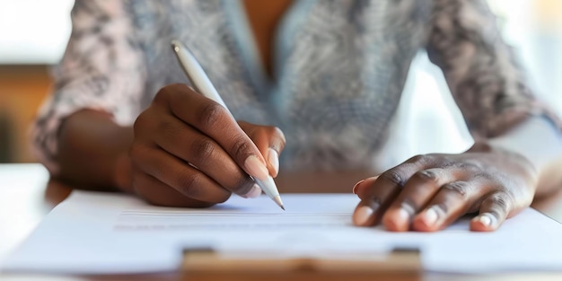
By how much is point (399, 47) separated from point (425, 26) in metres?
0.05

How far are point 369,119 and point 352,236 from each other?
61 cm

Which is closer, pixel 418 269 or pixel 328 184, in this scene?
pixel 418 269

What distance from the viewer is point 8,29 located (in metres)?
1.91

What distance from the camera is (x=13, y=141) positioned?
2.09 metres

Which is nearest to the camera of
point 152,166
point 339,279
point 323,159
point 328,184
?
point 339,279

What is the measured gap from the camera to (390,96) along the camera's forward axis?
1005 millimetres

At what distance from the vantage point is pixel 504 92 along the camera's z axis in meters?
0.78

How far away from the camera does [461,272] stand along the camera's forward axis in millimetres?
320

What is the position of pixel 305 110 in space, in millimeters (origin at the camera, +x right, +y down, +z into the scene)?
(36, -43, 958)

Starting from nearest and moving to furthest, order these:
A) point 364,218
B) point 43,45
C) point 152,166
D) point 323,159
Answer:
1. point 364,218
2. point 152,166
3. point 323,159
4. point 43,45

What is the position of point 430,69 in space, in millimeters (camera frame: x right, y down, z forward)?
(238, -113, 1047)

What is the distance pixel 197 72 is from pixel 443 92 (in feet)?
2.06

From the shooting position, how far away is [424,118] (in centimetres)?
173

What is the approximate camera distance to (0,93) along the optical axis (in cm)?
202

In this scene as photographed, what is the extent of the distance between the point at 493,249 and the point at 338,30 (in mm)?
663

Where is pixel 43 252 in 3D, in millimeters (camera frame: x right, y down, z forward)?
(-126, 59, 348)

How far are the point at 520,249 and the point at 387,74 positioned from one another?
67cm

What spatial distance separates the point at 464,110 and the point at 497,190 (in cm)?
42

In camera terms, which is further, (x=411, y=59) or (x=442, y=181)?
(x=411, y=59)

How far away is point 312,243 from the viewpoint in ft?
1.17

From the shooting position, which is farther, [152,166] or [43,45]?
[43,45]

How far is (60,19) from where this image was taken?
1909mm
